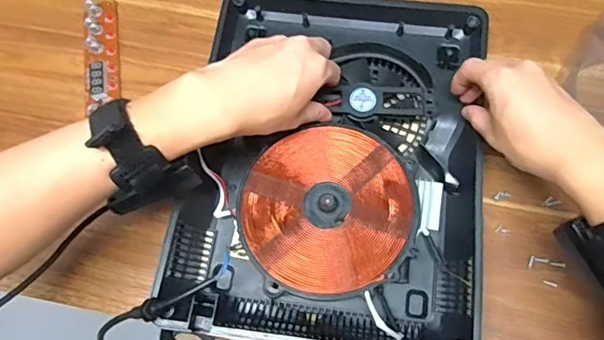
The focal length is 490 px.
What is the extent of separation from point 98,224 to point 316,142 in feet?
0.800

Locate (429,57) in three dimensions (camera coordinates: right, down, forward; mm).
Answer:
(135, -119, 500)

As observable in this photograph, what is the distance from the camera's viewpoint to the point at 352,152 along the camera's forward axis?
17.61 inches

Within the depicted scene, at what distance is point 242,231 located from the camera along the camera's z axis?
0.433 meters

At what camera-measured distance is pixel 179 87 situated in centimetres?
35.0

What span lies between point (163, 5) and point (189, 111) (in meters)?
0.292

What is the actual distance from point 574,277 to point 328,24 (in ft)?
1.140

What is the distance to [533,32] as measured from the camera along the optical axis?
533mm

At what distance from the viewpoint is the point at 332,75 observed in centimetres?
40.8

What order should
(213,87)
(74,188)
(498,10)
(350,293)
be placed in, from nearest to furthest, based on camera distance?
(74,188) → (213,87) → (350,293) → (498,10)

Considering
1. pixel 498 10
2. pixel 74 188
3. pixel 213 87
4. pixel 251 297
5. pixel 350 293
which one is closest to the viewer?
pixel 74 188

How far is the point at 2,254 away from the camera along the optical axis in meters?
0.317

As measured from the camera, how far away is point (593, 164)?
315mm

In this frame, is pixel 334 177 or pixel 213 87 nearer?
pixel 213 87

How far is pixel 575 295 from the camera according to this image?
0.441 m

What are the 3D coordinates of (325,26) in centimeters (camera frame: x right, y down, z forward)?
(2.5, -15.2, 50.6)

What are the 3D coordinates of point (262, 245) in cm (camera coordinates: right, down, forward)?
(-3.3, 6.6, 42.7)

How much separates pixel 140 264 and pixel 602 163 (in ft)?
1.363

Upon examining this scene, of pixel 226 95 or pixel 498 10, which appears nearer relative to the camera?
pixel 226 95

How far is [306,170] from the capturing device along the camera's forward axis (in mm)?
445

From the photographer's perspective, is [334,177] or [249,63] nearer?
[249,63]

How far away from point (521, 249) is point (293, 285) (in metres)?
0.224

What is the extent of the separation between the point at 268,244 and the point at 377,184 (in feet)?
0.362
